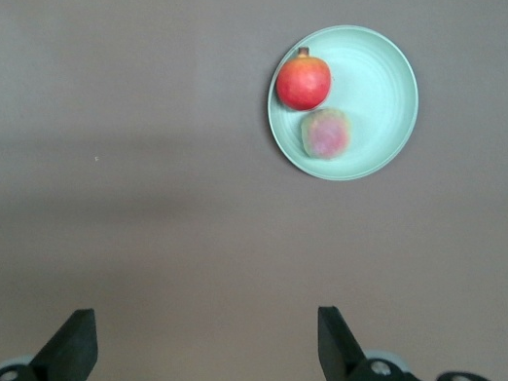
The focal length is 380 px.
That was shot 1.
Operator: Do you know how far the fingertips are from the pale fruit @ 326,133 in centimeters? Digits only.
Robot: 42.2
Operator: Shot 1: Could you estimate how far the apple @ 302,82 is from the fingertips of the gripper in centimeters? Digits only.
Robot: 42.8
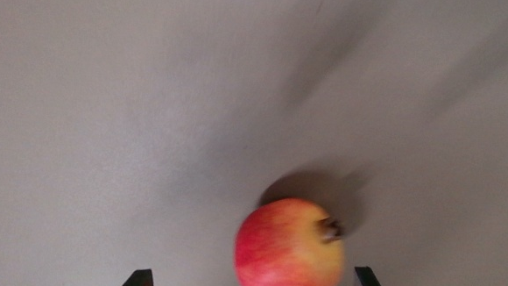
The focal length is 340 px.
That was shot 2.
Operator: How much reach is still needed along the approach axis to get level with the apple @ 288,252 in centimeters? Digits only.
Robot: 5.3
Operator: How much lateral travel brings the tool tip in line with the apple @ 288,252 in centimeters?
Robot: right 1.9
